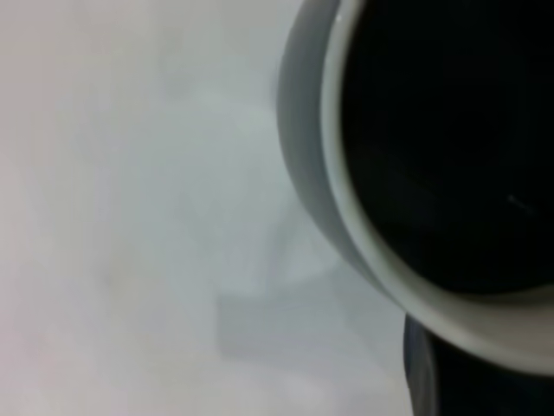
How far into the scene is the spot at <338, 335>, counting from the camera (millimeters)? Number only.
197
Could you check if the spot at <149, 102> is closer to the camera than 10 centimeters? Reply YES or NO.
NO
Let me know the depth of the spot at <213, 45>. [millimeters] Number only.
176
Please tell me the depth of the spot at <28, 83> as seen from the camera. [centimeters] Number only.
17.7
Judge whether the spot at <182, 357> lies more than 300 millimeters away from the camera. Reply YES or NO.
NO
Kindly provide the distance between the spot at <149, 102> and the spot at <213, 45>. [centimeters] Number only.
2.9
